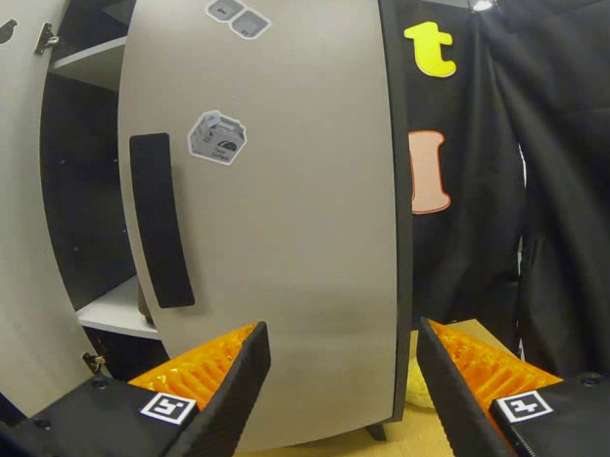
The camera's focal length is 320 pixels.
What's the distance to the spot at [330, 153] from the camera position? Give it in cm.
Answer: 27.3cm
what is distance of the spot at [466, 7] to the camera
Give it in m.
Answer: 0.908m
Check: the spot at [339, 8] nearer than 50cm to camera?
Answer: yes
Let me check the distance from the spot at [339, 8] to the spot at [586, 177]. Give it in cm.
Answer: 87.1cm
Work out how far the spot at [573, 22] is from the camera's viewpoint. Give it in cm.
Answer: 45.9cm
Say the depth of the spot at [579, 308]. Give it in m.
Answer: 0.654m
